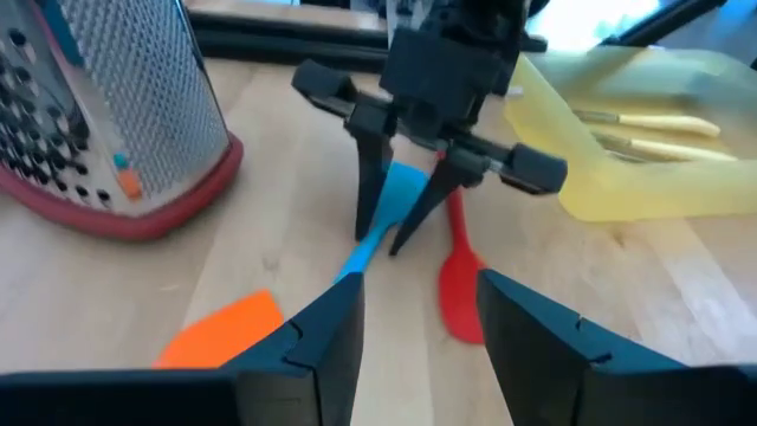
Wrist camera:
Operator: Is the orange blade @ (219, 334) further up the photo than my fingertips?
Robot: no
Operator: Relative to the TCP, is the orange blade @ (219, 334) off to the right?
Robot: no
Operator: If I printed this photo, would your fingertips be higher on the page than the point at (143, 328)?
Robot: yes
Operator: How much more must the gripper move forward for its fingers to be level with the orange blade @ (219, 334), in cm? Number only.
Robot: 8.1
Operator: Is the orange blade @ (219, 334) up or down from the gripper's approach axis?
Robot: down
